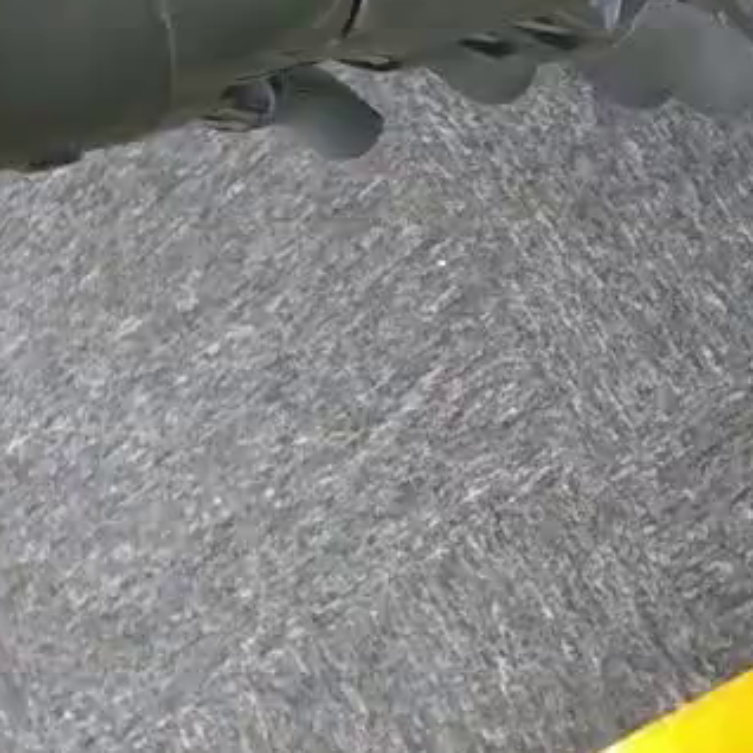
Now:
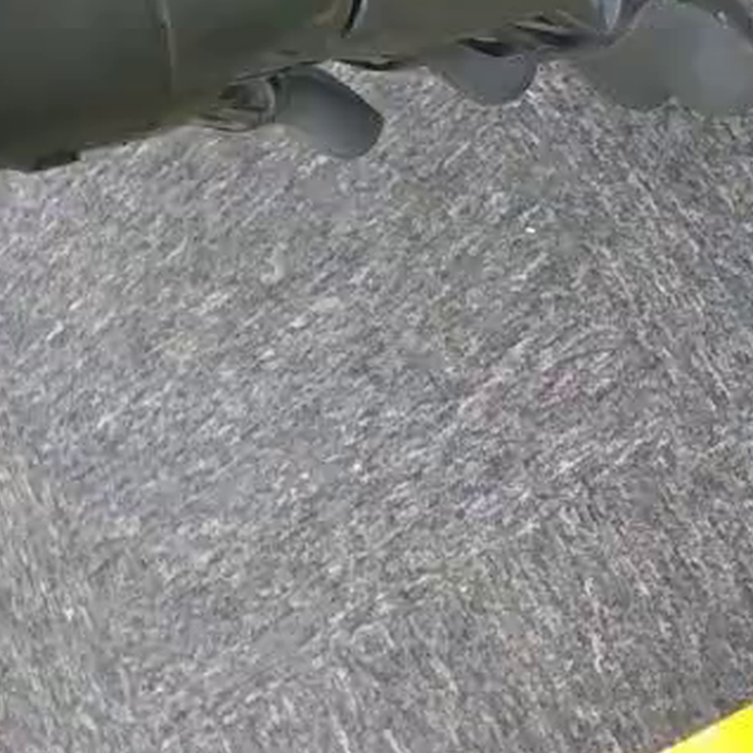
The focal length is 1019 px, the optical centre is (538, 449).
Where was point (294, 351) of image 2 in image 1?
[208, 377]
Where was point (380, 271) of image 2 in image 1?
[293, 299]
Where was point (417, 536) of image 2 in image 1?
[330, 561]
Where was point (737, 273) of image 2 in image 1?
[639, 308]
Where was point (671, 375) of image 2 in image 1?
[575, 405]
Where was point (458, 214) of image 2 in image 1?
[371, 245]
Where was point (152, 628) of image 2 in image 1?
[61, 654]
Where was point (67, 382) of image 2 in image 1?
out of view
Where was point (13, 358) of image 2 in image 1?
out of view
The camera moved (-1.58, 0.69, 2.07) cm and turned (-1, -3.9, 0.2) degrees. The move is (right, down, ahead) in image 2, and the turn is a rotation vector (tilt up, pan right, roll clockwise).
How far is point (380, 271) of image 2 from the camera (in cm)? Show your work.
In image 1: (293, 299)
Lens distortion: small
With the camera's turn undone = (293, 299) rotated by (1, 3.9, -0.2) degrees = (364, 284)
Parallax in x = 364 - 380 = -16 px
Pixels from centre = 364 - 538 = -174 px
Depth = (focal length · move right - pixels from centre · move ahead) / parallax = (1019 · (-1.58) - (-174) · 2.07) / (-16) = (-1610.02 - (-360.18)) / (-16) = -1249.84 / (-16) = 78.1 cm
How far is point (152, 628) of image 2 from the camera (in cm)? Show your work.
In image 1: (61, 654)
Lens distortion: small
With the camera's turn undone = (61, 654) rotated by (1, 3.9, -0.2) degrees = (145, 631)
Parallax in x = 145 - 152 = -7 px, too small to triangulate
Estimated depth ≈ 85.4 cm
